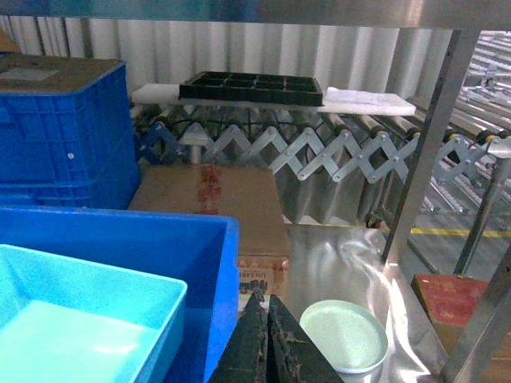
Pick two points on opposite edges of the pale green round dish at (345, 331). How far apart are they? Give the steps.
Physical size ≈ 17.9 cm
Edges: (321, 301), (374, 367)
Size in pixels = √((374 − 321)² + (367 − 301)²) = 85 px
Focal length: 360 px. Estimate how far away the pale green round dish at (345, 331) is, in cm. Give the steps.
Distance = focal length × physical size ÷ size in pixels = 360 × 17.9 ÷ 85 = 75.8 cm
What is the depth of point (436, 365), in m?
0.734
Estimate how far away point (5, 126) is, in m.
0.608
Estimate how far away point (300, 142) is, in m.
1.096
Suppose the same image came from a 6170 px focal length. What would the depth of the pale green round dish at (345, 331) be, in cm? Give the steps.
Distance = focal length × physical size ÷ size in pixels = 6170 × 17.9 ÷ 85 = 1299.3 cm
